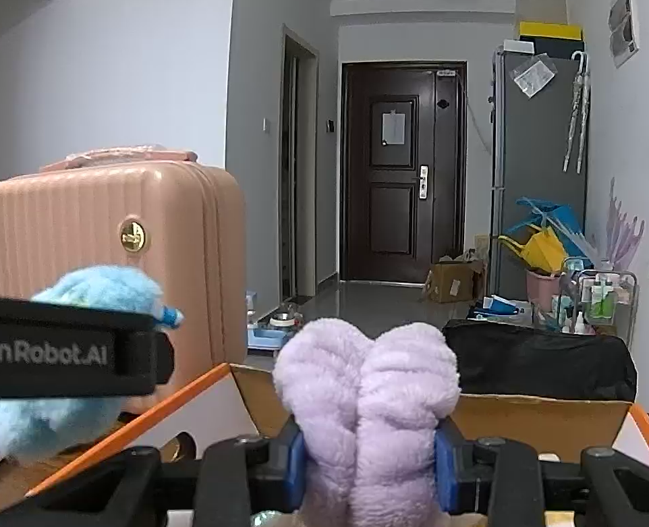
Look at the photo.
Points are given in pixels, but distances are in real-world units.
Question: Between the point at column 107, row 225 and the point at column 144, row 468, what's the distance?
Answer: 36.7cm

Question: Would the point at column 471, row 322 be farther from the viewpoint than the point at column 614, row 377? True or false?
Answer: true

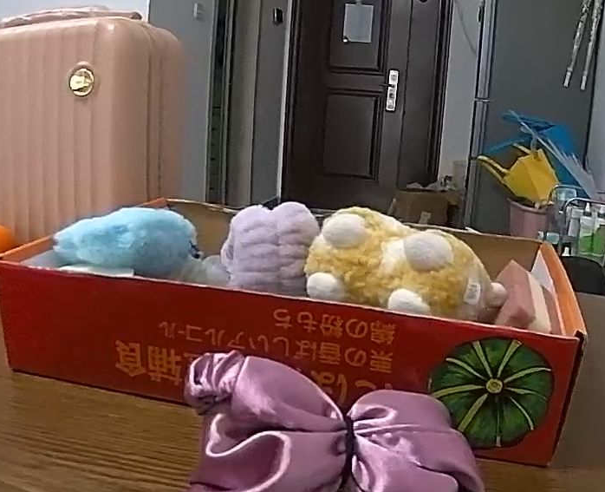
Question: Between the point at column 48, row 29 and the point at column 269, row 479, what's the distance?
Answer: 48.9cm

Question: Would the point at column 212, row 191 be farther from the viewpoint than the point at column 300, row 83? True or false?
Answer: false

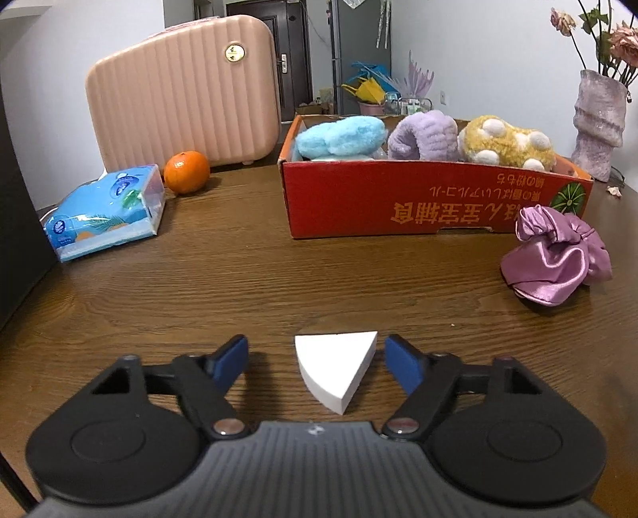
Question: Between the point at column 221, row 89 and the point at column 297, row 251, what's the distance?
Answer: 27.7cm

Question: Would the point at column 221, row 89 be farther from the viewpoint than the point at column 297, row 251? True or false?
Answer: true

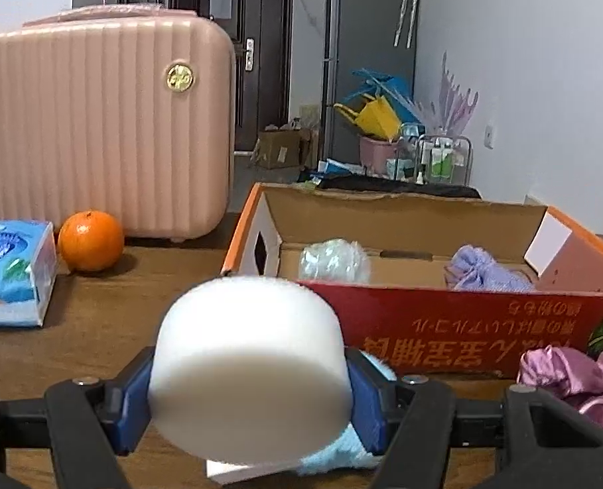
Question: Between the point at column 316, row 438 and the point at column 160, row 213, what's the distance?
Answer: 40.2cm

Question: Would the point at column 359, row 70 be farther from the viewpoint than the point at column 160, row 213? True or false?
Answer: true

